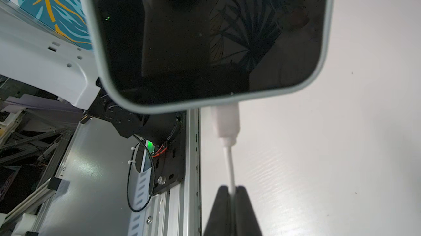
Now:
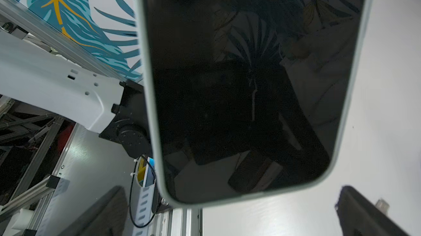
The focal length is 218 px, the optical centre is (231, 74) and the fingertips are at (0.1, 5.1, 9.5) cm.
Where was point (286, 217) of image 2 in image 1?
[287, 176]
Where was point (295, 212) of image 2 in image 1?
[296, 169]
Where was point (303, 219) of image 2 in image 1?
[305, 173]
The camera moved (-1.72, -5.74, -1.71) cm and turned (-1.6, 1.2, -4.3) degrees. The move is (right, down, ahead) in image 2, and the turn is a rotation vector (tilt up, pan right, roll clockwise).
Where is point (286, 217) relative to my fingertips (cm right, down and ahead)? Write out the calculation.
Same point in image 1: (287, 176)
Lens distortion: small
Without the rotation = (287, 176) rotated by (1.6, -1.2, 4.3) degrees = (274, 172)
Shift in y = 172 - 217 = -45 px
Pixels from centre = 172 - 74 = 98 px
Depth = (focal length * move down - pixels from centre * move ahead) / shift = (218 * (-5.74) - 98 * (-1.71)) / (-45) = (-1251.32 - (-167.58)) / (-45) = -1083.74 / (-45) = 24.1 cm
Right of the camera ≈ 6.2 cm
Down from the camera ≈ 14.9 cm
From the fingertips = (right, down, depth) - fingertips = (6.2, 14.9, 24.1) - (0.1, 5.1, 9.5) = (6.1, 9.8, 14.6) cm
Would the fingertips close on that exact spot? no
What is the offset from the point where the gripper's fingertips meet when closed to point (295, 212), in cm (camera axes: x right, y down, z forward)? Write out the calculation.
Same point in image 1: (296, 169)
Lens distortion: small
Without the rotation = (296, 169) rotated by (1.6, -1.2, 4.3) degrees = (283, 166)
Shift in y = 166 - 212 = -46 px
Pixels from centre = 166 - 74 = 92 px
Depth = (focal length * move down - pixels from centre * move ahead) / shift = (218 * (-5.74) - 92 * (-1.71)) / (-46) = (-1251.32 - (-157.32)) / (-46) = -1094 / (-46) = 23.8 cm
Right of the camera ≈ 7.0 cm
Down from the camera ≈ 14.3 cm
From the fingertips = (right, down, depth) - fingertips = (7.0, 14.3, 23.8) - (0.1, 5.1, 9.5) = (6.9, 9.2, 14.3) cm
Would the fingertips close on that exact spot? no
